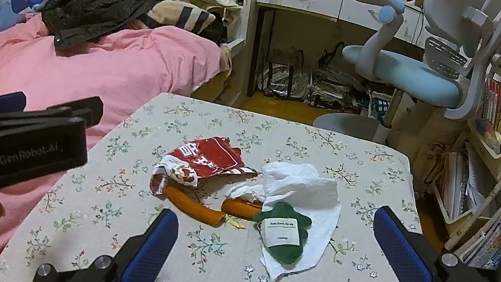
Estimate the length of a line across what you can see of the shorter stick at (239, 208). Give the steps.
Real size ≈ 4.1 cm
Edge pixels: (222, 203), (256, 213)
Size in pixels = sqrt((256 - 222)^2 + (213 - 203)^2) = 35 px
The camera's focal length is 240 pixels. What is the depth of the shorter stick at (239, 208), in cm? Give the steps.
Depth = focal length * real size / size in pixels = 240 * 4.1 / 35 = 28.1 cm
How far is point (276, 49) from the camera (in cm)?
165.3
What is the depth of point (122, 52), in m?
0.52
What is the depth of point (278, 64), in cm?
146.9
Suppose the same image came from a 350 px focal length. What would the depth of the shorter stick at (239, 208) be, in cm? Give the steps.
Depth = focal length * real size / size in pixels = 350 * 4.1 / 35 = 41.0 cm
